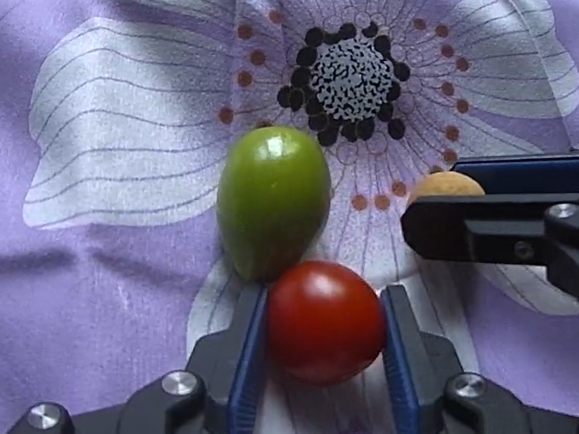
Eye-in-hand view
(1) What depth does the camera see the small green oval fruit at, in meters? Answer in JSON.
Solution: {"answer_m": 0.119}
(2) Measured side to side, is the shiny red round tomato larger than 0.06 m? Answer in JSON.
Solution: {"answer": false}
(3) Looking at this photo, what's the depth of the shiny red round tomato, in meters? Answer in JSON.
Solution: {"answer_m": 0.100}
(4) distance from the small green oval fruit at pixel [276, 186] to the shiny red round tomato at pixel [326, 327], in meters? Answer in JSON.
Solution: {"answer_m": 0.039}
